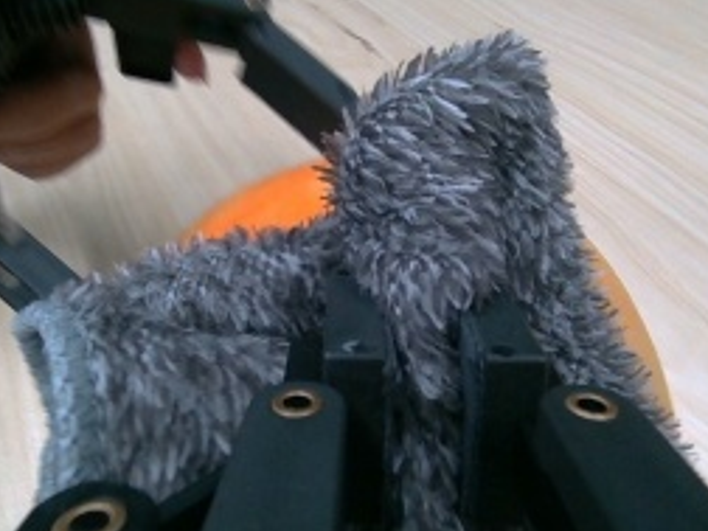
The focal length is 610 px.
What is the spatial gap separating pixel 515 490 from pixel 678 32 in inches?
15.00

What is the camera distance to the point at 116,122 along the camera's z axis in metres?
0.36

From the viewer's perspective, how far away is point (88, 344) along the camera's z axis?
89mm

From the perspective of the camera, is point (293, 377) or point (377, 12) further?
point (377, 12)

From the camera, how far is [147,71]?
0.567 ft

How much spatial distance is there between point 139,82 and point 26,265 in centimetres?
29.2

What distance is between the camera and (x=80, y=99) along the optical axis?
7.20 inches

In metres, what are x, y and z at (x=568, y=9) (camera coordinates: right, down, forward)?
(0.142, -0.170, 0.403)

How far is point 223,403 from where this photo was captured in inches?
3.47

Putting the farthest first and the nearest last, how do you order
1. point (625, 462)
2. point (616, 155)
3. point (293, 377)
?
point (616, 155) > point (293, 377) > point (625, 462)

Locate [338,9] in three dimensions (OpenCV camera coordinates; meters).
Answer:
(-0.011, -0.183, 0.434)

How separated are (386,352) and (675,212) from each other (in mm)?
230

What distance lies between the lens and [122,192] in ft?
1.02

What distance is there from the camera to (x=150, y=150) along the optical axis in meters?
0.33

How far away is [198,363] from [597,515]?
2.24 inches

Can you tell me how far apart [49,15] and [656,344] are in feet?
0.72

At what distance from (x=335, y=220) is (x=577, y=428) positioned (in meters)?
0.05

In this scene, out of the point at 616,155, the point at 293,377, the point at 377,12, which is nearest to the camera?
the point at 293,377

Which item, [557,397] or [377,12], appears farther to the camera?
[377,12]

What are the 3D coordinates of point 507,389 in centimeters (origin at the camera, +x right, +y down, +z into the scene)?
(1.8, 1.5, 7.4)

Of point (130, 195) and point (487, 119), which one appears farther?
point (130, 195)

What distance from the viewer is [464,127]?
89 mm

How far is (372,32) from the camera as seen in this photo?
1.336ft
